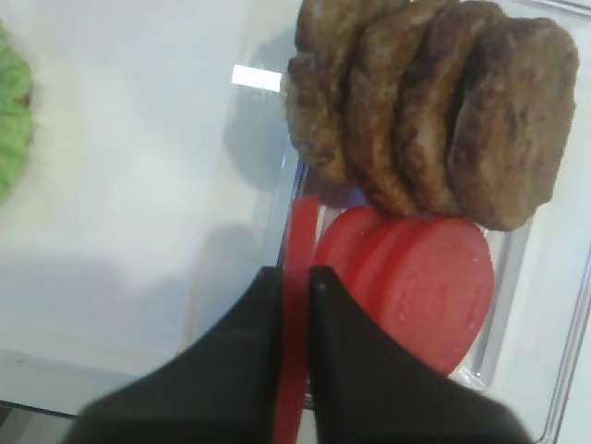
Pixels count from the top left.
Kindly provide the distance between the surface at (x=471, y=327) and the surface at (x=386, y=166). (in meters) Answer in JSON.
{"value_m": 0.105}
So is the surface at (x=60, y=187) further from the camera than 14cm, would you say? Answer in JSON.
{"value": true}
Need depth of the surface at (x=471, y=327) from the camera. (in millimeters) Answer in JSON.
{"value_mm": 228}
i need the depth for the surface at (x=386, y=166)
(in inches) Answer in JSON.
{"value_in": 7.1}
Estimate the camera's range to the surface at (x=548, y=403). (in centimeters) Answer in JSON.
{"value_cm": 24.5}
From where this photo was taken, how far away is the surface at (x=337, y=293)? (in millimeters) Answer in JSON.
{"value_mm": 101}
